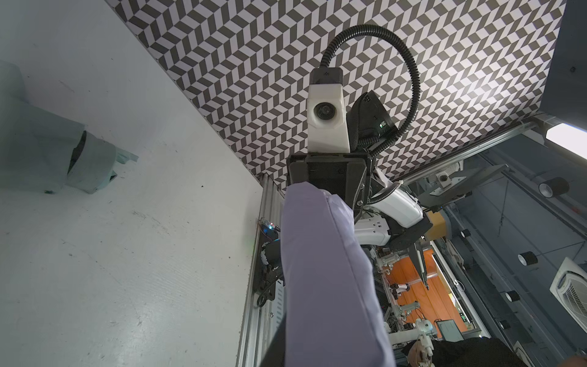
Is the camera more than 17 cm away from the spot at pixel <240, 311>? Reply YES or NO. YES
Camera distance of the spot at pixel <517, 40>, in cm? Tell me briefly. The camera sees the spot at pixel <517, 40> at a depth of 54.2 cm.
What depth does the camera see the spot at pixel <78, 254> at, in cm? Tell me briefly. The range from the camera to the spot at pixel <78, 254> is 22.5 cm.
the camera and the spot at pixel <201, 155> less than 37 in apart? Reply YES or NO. YES
